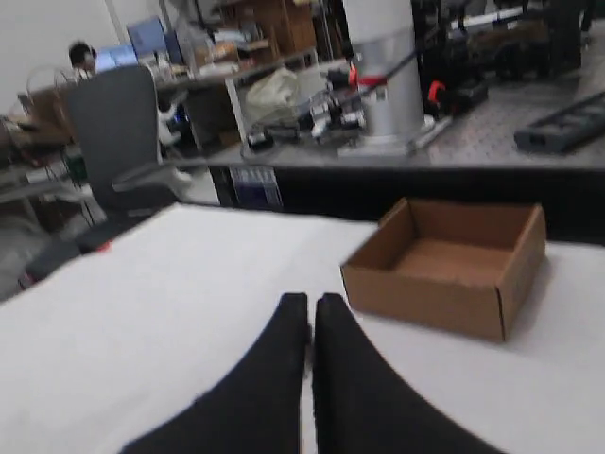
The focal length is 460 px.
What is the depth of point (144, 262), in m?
0.834
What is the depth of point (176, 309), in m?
0.627
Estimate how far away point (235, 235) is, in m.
0.856
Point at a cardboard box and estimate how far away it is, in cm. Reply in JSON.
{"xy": [444, 265], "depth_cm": 52.1}
